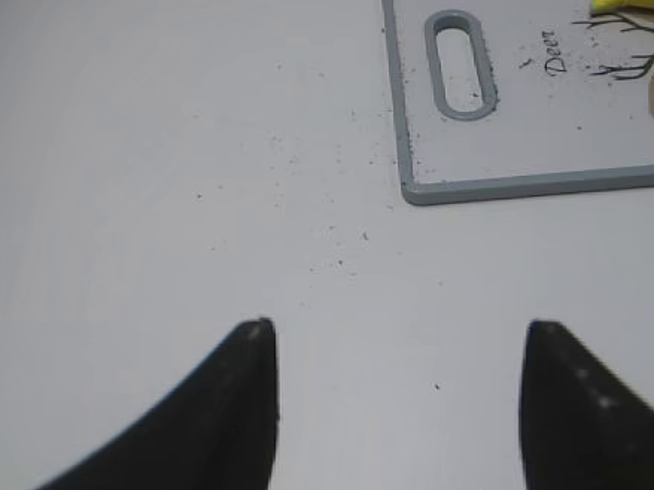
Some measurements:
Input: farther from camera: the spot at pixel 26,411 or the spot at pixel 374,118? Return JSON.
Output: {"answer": "spot at pixel 374,118"}
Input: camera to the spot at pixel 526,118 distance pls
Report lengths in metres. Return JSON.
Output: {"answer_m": 0.440}
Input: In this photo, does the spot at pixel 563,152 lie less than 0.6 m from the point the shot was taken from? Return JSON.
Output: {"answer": true}
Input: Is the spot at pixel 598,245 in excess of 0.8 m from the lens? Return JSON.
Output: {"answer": false}
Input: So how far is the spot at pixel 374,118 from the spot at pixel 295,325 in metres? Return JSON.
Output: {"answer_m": 0.152}
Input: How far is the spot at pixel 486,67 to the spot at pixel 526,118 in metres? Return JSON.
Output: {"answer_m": 0.052}
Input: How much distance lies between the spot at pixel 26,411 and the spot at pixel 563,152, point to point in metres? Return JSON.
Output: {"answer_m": 0.317}
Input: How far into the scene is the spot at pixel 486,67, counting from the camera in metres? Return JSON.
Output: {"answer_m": 0.469}
